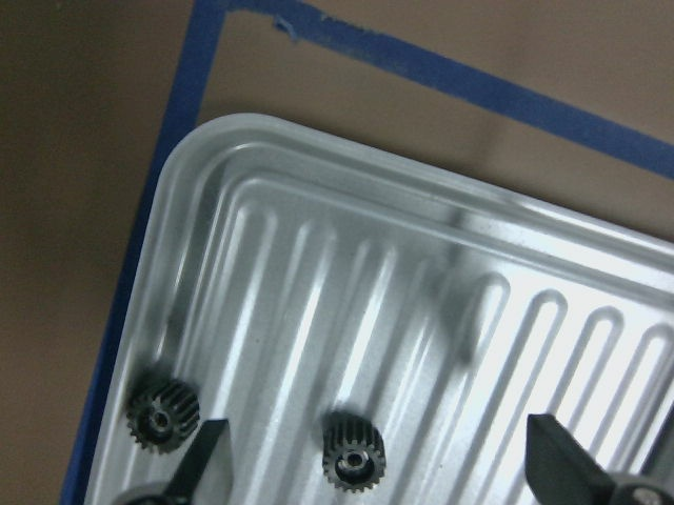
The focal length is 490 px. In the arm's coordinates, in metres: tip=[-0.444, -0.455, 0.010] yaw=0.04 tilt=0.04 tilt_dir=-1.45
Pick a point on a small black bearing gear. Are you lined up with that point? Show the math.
Small black bearing gear: at (162, 415)
Where the gripper would land: (372, 413)
Error right in the image ≈ -0.071 m
Error up in the image ≈ 0.005 m
Image right, in the arm's axes = (cos(yaw), sin(yaw)) = (cos(0.04), sin(0.04)) = (0.999, 0.040)
Image up, in the arm's axes = (-sin(yaw), cos(yaw)) = (-0.040, 0.999)
Move = error right × image right + error up × image up = -0.071 × (0.999, 0.040) + 0.005 × (-0.040, 0.999) = (-0.071, 0.002) m
Goal = tip + move = (-0.444, -0.455) + (-0.071, 0.002) = (-0.515, -0.453) m
Length of the move = √((-0.071)² + 0.002²) = 0.071 m
Lined up (within 0.02 m)? 0.071 ≥ 0.02, so no
